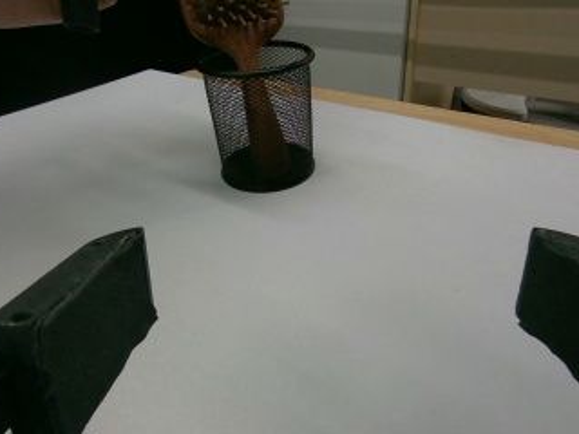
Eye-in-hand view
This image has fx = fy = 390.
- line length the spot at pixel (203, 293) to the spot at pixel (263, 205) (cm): 10
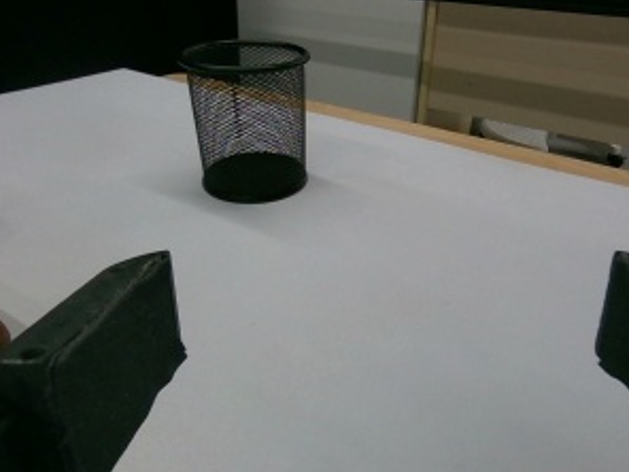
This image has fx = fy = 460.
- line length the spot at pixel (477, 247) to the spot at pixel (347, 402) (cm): 15
